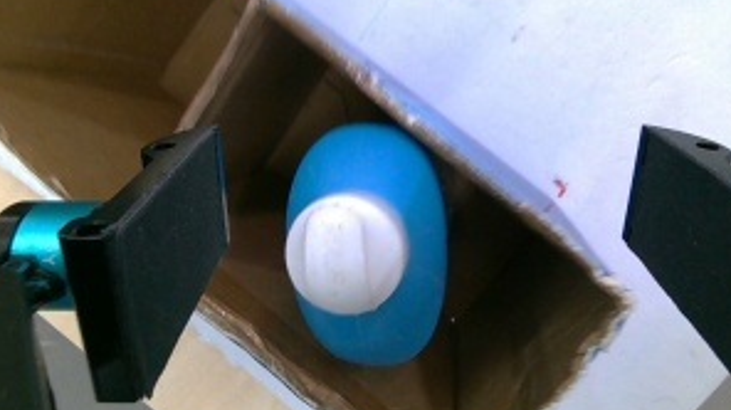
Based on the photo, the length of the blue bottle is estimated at 7.8cm.
